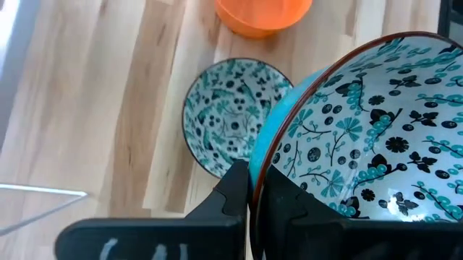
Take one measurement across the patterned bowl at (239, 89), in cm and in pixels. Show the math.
Physical size ≈ 11.4 cm
Edge pixels: (197, 160), (257, 60)
Apparent size = √((257 - 197)² + (160 - 60)²) = 117 px
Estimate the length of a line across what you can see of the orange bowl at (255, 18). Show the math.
Physical size ≈ 8.7 cm
Edge pixels: (221, 19), (299, 19)
Apparent size = 299 - 221 = 78 px
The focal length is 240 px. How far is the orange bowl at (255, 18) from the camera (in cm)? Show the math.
Depth = focal length × physical size / apparent size = 240 × 8.7 / 78 = 26.8 cm
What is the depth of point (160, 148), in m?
0.259
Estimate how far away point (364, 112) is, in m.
0.134
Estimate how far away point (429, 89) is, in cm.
11.5
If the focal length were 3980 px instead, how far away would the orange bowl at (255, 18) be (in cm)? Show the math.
Depth = focal length × physical size / apparent size = 3980 × 8.7 / 78 = 443.9 cm
